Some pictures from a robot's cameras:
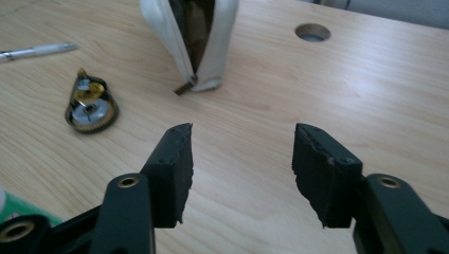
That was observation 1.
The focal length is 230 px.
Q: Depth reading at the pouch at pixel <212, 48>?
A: 22.0cm or so.
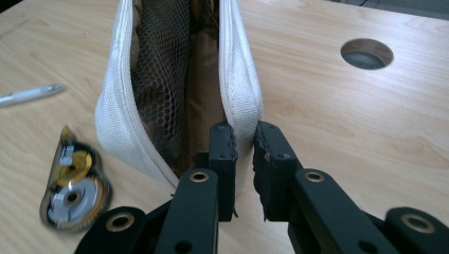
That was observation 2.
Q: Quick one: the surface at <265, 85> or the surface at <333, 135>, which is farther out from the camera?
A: The more distant is the surface at <265, 85>.
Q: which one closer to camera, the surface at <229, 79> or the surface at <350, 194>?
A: The surface at <229, 79> is the nearer one.
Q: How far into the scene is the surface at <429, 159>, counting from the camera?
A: 17.1cm or so.
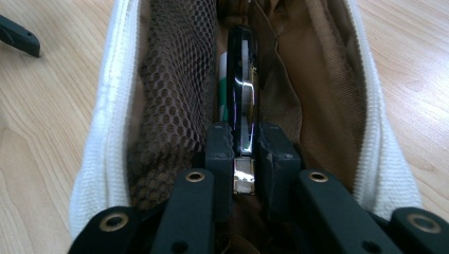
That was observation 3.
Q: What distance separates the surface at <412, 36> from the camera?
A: Approximately 21.6cm.
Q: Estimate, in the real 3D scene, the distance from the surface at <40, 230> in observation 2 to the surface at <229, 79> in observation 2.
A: Around 19.3cm, point to point.
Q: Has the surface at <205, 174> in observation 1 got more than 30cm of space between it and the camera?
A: no
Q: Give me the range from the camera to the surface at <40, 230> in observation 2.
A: It's roughly 17.7cm from the lens.
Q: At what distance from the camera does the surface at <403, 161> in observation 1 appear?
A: About 19.8cm from the camera.
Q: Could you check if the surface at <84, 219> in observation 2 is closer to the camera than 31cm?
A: yes
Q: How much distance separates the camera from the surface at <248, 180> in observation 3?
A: 9.1cm.
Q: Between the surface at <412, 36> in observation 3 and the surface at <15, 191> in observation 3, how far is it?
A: Straight line: 35.4cm.
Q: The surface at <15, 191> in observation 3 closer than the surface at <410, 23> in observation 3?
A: yes
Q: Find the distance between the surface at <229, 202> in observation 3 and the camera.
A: Looks like 7.8cm.
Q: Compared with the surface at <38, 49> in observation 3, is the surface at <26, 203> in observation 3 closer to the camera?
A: yes
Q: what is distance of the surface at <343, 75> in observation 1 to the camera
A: The depth is 26.7cm.
